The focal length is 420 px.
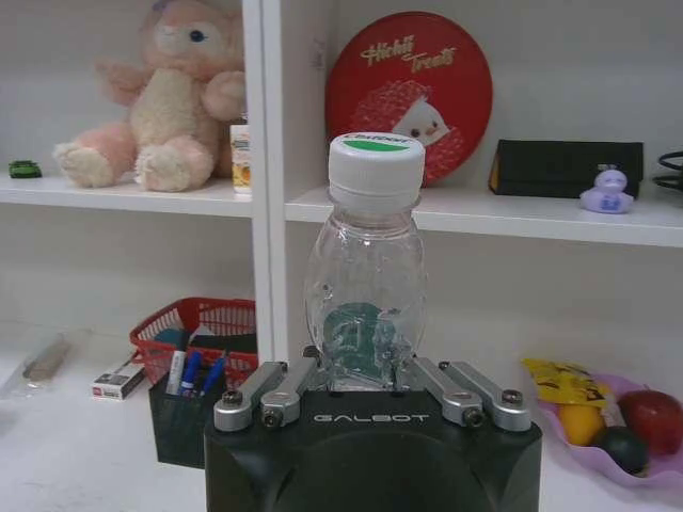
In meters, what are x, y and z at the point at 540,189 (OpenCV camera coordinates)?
(0.253, -0.087, 0.515)

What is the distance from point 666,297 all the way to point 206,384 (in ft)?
2.21

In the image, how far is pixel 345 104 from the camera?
56.6 cm

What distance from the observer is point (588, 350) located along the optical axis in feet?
2.18

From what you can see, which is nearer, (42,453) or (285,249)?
(285,249)

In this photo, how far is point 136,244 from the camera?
801 millimetres

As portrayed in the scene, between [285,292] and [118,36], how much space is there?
548mm

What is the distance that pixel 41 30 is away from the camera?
715 mm

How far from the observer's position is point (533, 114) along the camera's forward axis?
0.58 meters

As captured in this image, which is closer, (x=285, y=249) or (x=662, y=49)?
(x=285, y=249)

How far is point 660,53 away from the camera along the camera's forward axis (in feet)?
1.75

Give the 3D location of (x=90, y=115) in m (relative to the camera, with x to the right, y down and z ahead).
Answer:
(-0.441, -0.257, 0.743)

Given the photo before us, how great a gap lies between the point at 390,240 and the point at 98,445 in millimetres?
613

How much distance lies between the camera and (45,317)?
0.91 metres

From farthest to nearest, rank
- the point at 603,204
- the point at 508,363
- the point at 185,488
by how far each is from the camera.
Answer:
the point at 508,363 → the point at 185,488 → the point at 603,204

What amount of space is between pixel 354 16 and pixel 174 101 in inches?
11.10

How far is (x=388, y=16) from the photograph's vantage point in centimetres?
52.3
